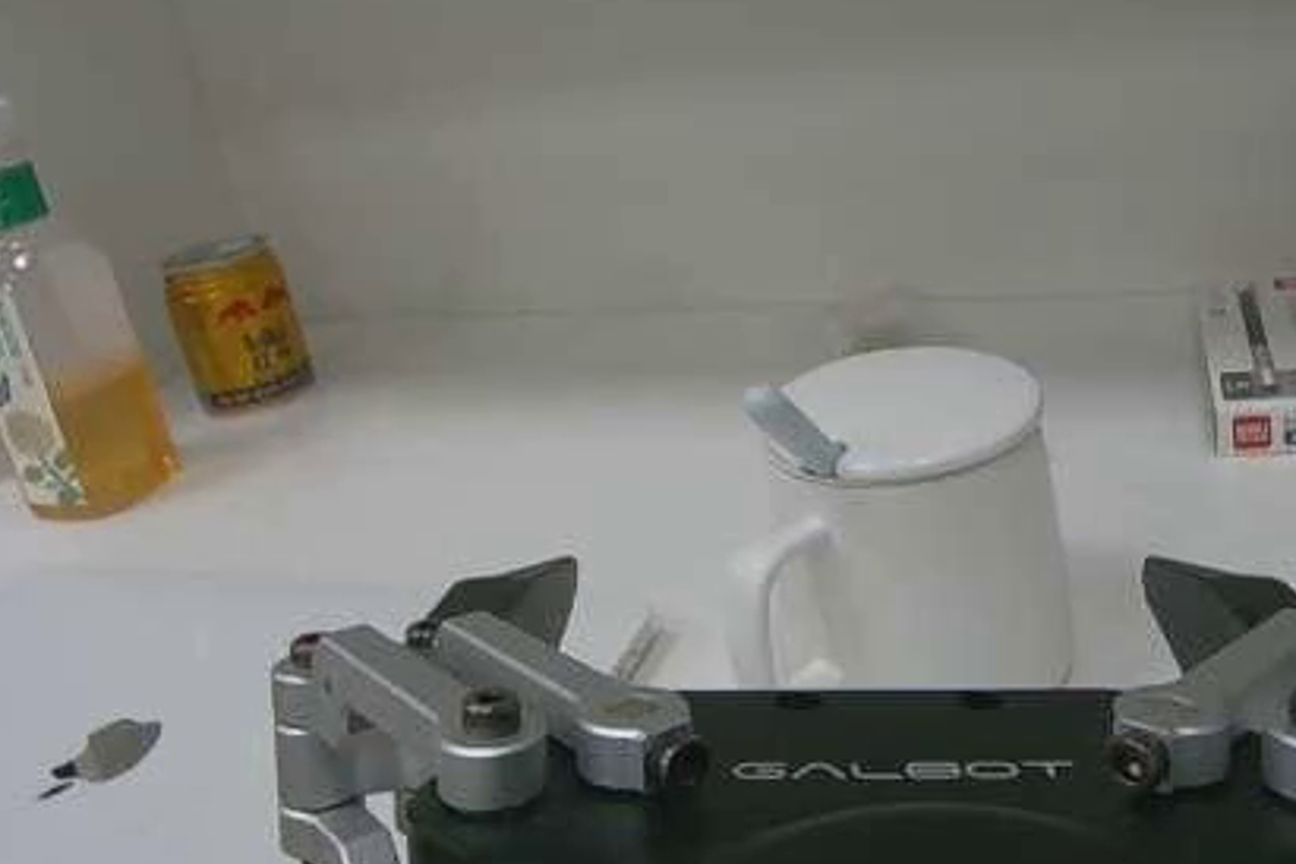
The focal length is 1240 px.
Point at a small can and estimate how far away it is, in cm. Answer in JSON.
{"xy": [231, 304], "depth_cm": 68.7}
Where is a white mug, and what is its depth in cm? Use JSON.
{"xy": [909, 487], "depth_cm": 33.6}
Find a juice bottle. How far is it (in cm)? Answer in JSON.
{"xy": [33, 304], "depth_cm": 57.2}
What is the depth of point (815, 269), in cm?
72.3
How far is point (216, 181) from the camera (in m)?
0.82
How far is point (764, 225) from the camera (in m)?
0.72
